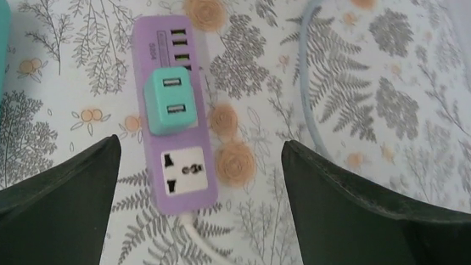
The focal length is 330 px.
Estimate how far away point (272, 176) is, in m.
0.313
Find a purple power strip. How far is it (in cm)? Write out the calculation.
Position in the image: (187, 148)
Endpoints: (157, 16), (187, 210)
Apparent size = √((187 − 157)² + (210 − 16)²) = 196 px
Physical size ≈ 15.7 cm
Distance from the camera = focal length × physical size / apparent size = 330 × 15.7 / 196 = 26.4 cm
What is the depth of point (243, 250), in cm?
29.3
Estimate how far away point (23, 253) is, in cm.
7.1
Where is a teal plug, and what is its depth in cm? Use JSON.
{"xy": [171, 111], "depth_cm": 21.7}
